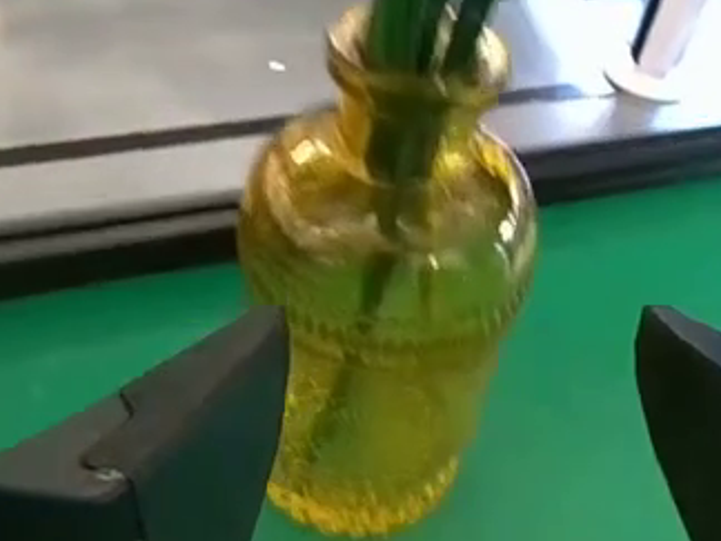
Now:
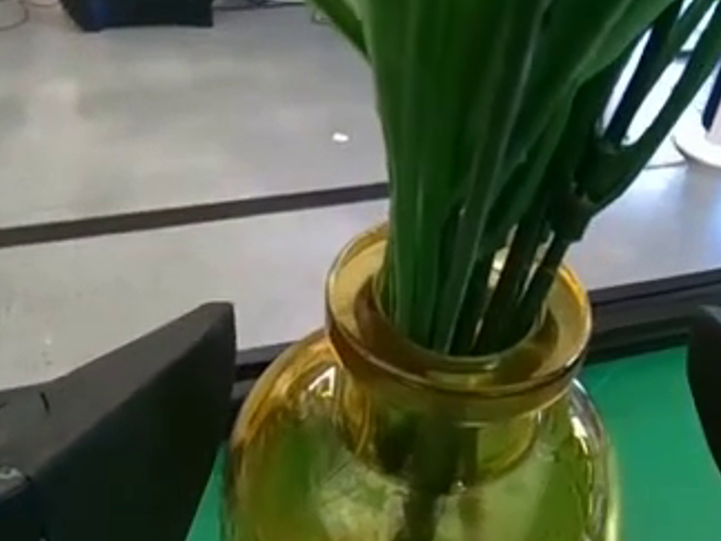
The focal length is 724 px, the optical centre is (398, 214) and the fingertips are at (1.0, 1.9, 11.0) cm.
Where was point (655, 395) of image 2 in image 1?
[577, 235]
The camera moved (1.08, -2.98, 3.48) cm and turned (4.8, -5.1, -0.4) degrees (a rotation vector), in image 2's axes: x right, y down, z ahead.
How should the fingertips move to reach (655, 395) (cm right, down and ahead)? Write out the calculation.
Match in image 1: (577, 235)
Lens distortion: small
Corrected for the turn = (577, 235) rotated by (-4.8, 5.1, 0.4) degrees = (648, 299)
Parallax in y = 299 - 395 = -96 px
Pixels from centre = 299 - 214 = 85 px
Depth = (focal length × move down - pixels from centre × move ahead) / parallax = (724 × (-2.98) - 85 × 3.48) / (-96) = (-2157.52 - 295.8) / (-96) = -2453.32 / (-96) = 25.6 cm
Right of the camera = (x - centre x) × depth / focal length = (655 - 398) × 25.6 / 724 = 9.1 cm
Down from the camera = (y - centre y) × depth / focal length = (395 - 214) × 25.6 / 724 = 6.4 cm
Offset = (right, down, depth) - fingertips = (9.1, 6.4, 25.6) - (1.0, 1.9, 11.0) = (8.1, 4.5, 14.6) cm
Between the fingers? no
